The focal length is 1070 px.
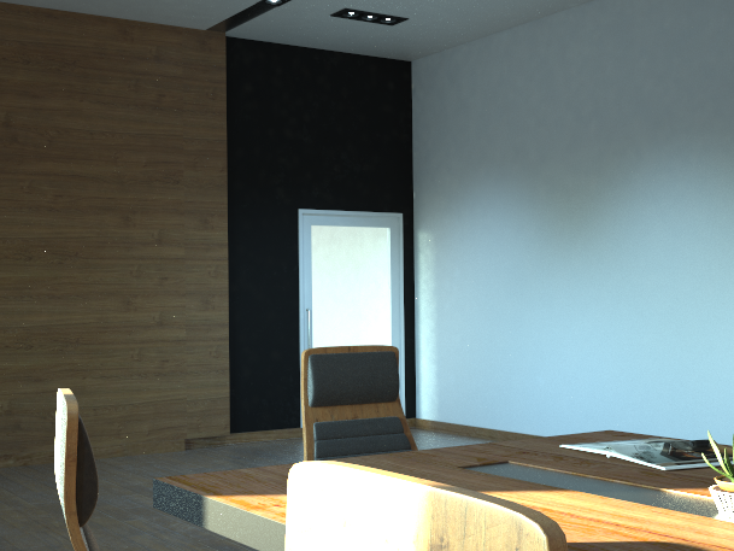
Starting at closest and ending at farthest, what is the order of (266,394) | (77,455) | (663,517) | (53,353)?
(77,455), (663,517), (53,353), (266,394)

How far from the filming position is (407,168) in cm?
1081

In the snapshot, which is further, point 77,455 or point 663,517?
point 663,517

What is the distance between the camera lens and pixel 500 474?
2985 mm

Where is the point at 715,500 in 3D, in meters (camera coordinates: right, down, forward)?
(0.78, 0.50, 2.40)

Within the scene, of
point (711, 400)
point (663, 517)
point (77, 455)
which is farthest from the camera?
point (711, 400)

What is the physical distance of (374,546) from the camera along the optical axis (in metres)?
0.97

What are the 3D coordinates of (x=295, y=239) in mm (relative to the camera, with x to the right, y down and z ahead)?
(-672, -341, 10074)

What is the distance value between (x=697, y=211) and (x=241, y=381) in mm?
4265

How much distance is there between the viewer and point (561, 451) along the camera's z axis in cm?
339

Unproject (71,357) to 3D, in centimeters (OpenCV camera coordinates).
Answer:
(-243, 68, 876)

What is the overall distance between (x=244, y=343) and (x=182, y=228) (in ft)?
3.97

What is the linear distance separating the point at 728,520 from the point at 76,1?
7.48 m

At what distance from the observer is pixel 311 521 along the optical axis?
1068 millimetres

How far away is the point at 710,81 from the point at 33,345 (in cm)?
560

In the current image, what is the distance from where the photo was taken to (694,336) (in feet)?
25.9

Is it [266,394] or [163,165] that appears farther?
[266,394]

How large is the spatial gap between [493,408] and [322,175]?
2.73 m

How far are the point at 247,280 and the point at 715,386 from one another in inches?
166

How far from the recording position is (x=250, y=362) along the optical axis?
9776 millimetres

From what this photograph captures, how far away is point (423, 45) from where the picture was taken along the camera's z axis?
33.5 ft

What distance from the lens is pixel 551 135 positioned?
30.1ft

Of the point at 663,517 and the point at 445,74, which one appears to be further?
the point at 445,74
